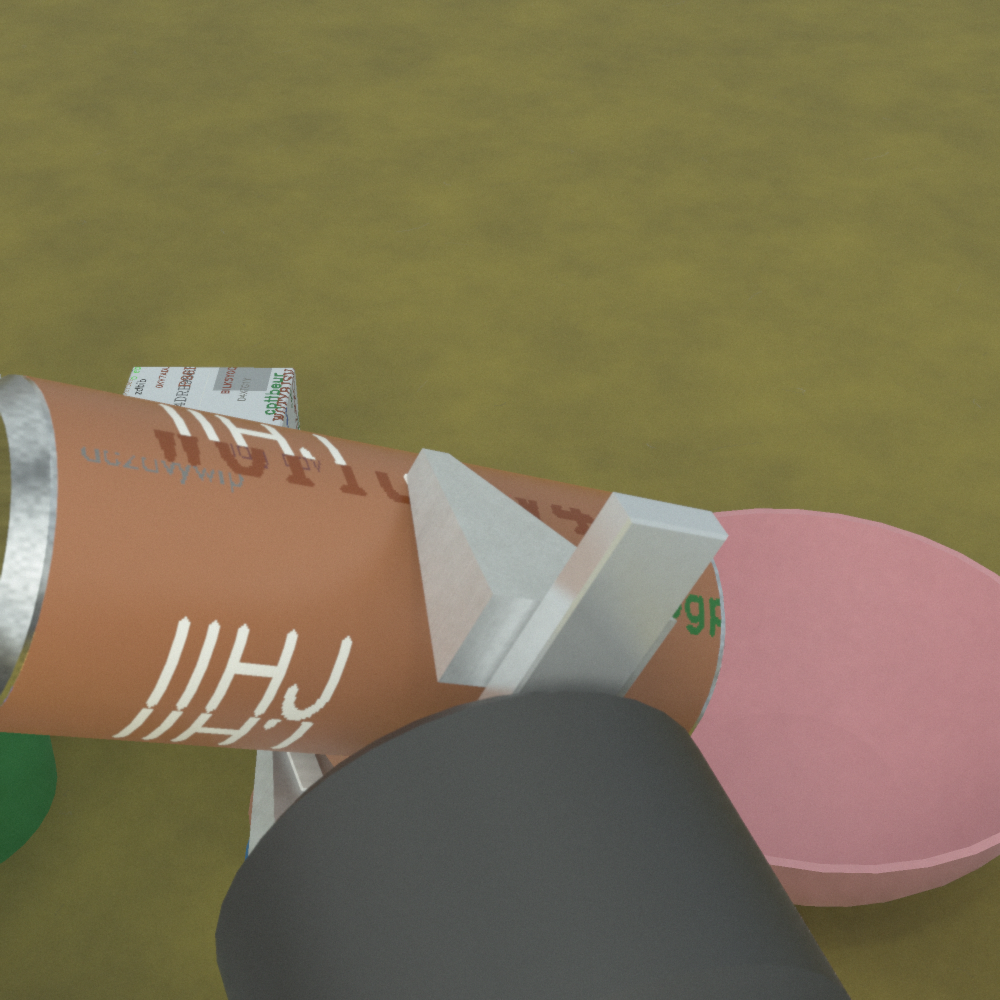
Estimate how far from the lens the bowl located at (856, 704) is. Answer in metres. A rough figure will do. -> 0.58
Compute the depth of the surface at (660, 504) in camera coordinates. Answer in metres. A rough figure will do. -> 0.21
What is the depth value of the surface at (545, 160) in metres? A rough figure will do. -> 0.97
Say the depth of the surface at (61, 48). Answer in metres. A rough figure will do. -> 1.12
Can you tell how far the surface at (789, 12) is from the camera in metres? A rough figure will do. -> 1.19
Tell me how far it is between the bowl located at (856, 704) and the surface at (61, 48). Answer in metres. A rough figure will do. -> 0.79
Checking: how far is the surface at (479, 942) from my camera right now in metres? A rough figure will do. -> 0.19
